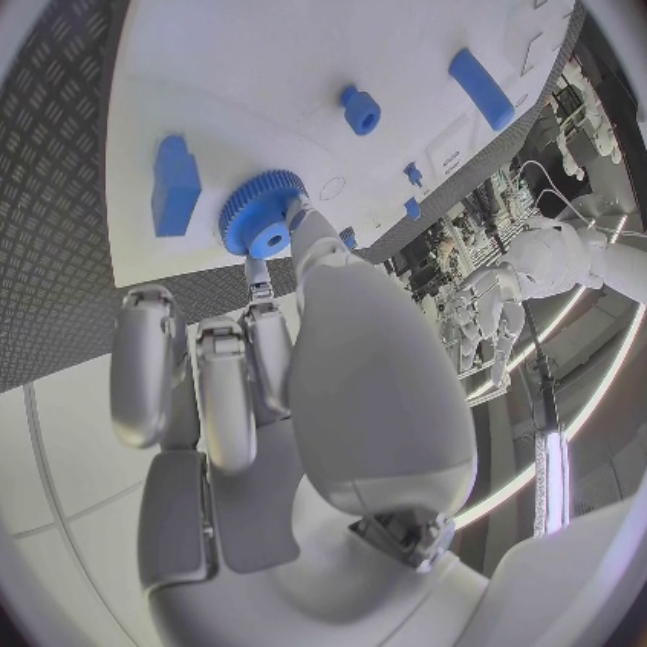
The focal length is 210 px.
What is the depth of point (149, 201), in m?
0.074
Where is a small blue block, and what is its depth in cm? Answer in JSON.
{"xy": [176, 187], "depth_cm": 5.4}
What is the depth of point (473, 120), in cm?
15.1
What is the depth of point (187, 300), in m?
0.193
